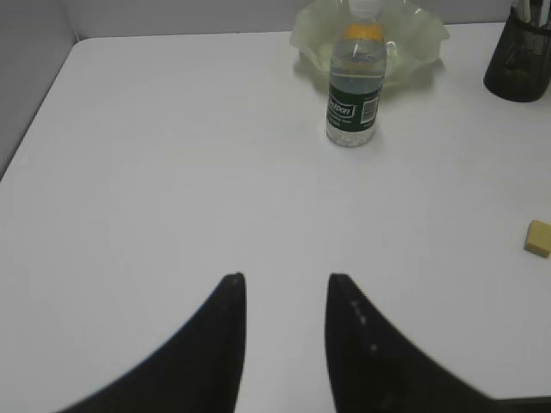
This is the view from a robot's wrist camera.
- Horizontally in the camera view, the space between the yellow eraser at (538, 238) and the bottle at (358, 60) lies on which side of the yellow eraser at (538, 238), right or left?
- Left.
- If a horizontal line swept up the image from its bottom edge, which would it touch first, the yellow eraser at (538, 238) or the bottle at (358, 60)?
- The yellow eraser.
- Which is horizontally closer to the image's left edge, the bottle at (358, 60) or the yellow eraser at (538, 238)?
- The bottle.
